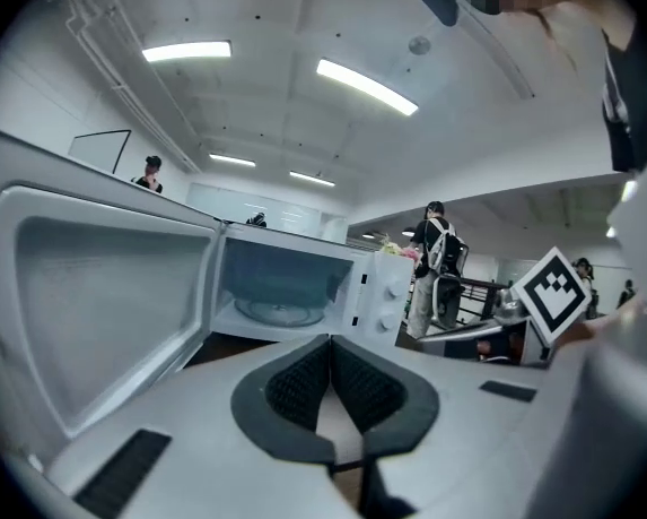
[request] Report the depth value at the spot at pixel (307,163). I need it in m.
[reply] About 4.770 m.
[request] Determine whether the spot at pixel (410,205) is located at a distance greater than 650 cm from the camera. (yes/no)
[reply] no
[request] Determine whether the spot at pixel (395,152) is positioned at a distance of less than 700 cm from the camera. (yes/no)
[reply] yes
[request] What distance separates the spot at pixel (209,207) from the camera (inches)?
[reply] It's 174.9 in away.
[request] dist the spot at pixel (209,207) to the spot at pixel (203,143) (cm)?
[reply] I get 188.8 cm.
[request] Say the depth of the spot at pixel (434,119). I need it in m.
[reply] Close to 2.099 m.
